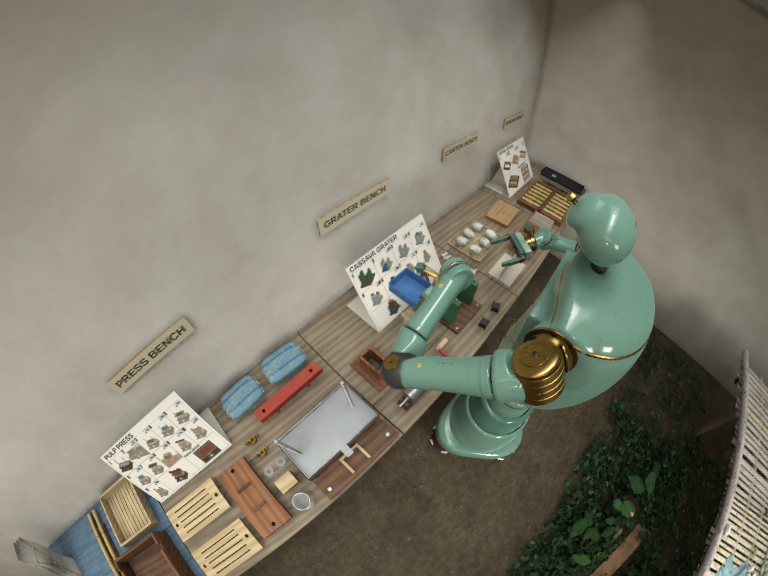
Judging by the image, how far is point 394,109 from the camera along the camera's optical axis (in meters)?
0.914

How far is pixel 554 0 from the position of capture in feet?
3.613

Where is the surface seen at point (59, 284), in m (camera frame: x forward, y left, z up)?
(0.398, 0.718, 0.008)

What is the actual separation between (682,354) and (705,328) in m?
0.349

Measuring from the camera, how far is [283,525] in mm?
744

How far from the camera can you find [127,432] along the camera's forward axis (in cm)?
66.1

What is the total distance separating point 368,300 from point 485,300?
51.9cm

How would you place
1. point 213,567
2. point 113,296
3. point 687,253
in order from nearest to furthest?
point 113,296
point 213,567
point 687,253

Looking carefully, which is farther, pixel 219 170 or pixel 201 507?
pixel 201 507

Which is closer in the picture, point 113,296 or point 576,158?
point 113,296

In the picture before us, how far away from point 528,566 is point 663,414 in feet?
4.963

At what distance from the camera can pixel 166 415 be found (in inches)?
29.58

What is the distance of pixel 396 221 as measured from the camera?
1.326m

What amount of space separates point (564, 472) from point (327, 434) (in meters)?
1.528

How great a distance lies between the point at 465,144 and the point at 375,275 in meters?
0.833

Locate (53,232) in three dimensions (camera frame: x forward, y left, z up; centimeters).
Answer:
(34.7, 67.2, 11.3)

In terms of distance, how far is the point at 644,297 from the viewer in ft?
1.567

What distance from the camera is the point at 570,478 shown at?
4.450ft

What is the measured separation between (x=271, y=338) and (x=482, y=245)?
1.063m

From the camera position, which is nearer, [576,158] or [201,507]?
[201,507]

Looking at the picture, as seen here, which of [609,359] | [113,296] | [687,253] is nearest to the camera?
[609,359]

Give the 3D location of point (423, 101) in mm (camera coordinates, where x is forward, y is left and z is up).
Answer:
(988, -148, 698)

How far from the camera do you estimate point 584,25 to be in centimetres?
110.0
